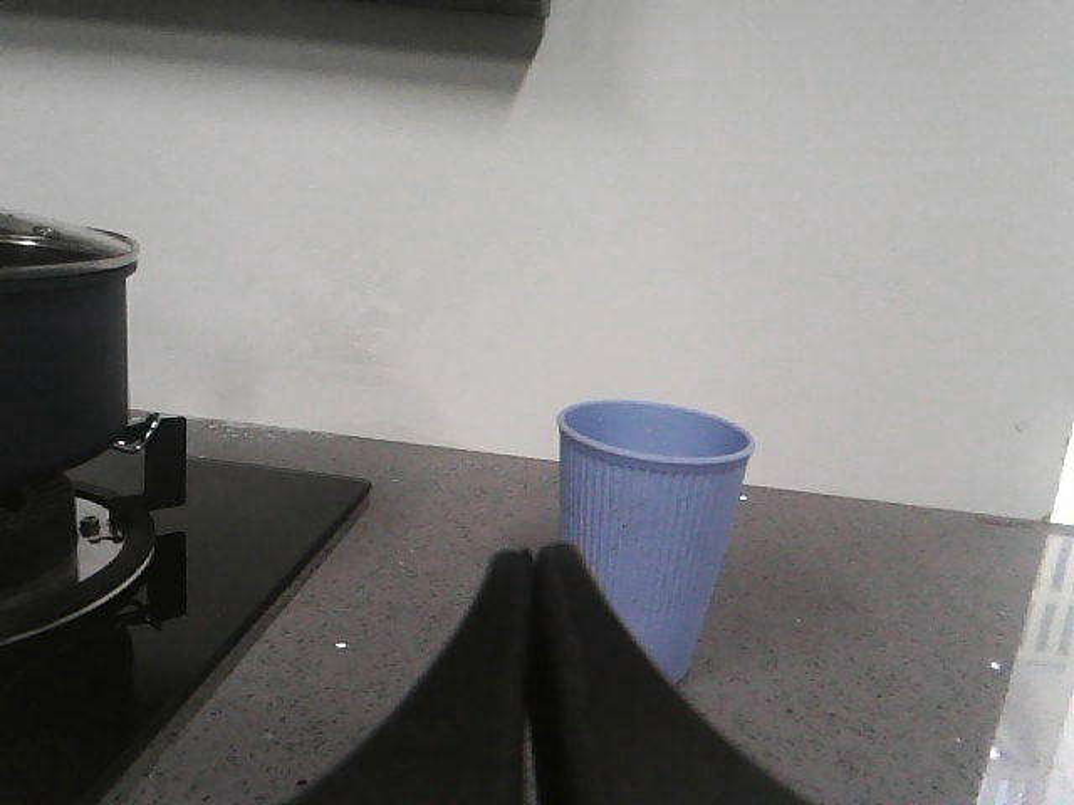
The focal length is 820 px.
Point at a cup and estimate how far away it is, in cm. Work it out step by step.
Location: (653, 530)
Edge pixels: (560, 514), (724, 556)
Apparent size = sqrt((724 - 560)^2 + (556 - 514)^2) = 169 px
Actual size: about 6.8 cm
Depth = focal length * actual size / apparent size = 820 * 6.8 / 169 = 33.0 cm
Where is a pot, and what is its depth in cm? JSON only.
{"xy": [62, 359], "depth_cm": 33.0}
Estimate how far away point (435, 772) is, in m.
0.064
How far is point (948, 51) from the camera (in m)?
0.524
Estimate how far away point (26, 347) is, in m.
0.314
